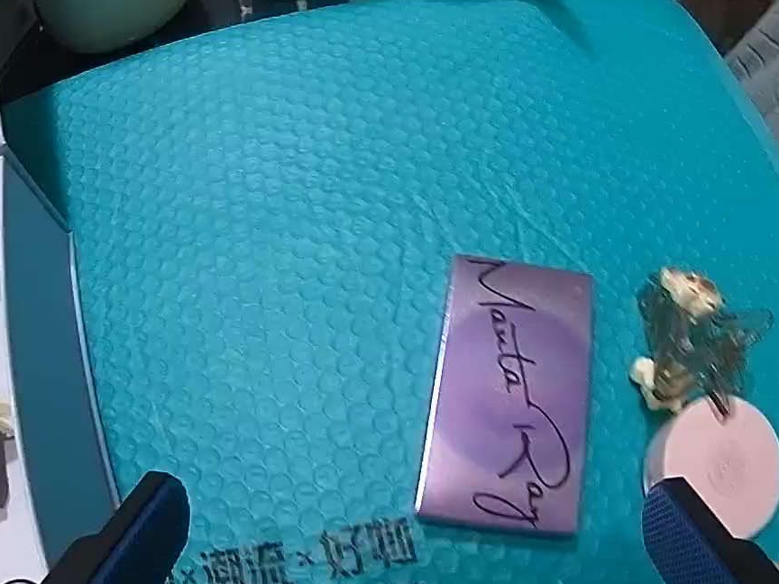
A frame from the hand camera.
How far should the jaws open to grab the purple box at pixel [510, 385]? 49 mm
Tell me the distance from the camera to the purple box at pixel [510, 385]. 167 mm
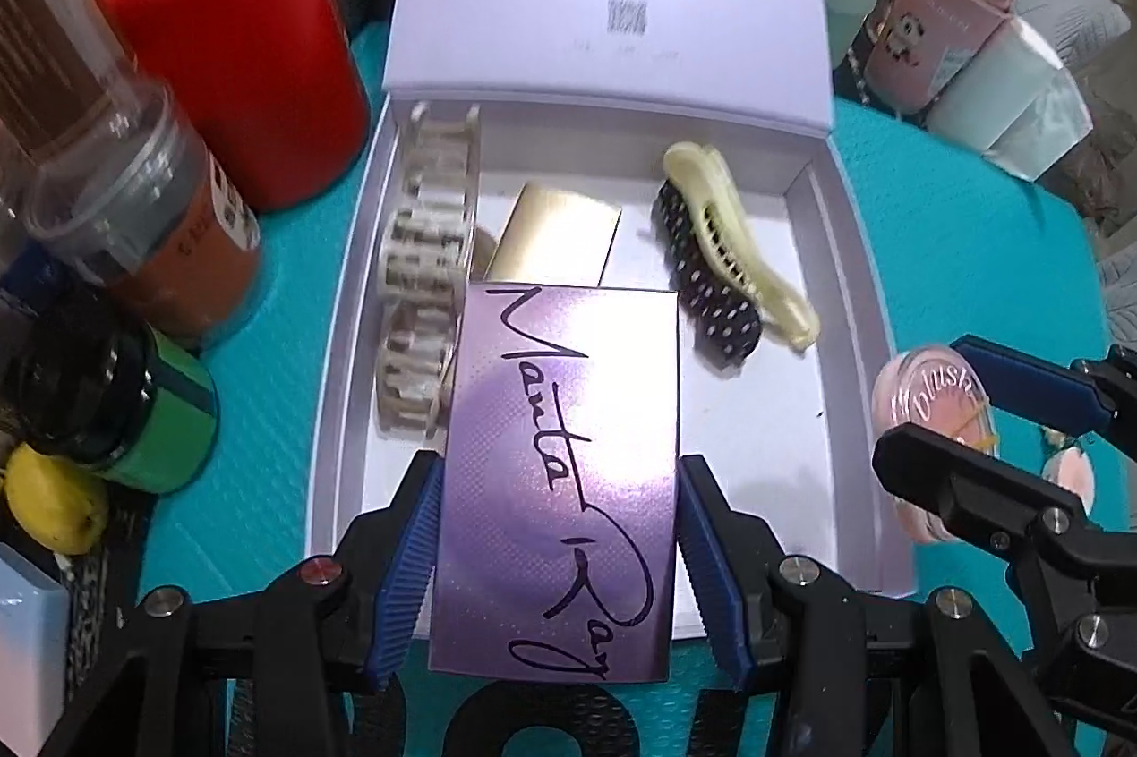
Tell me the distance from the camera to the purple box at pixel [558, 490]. 107 mm
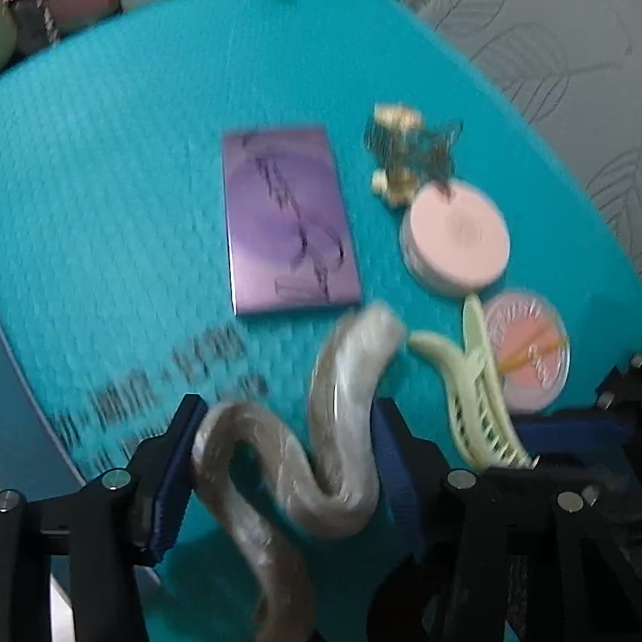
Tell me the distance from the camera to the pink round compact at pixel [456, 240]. 149 mm
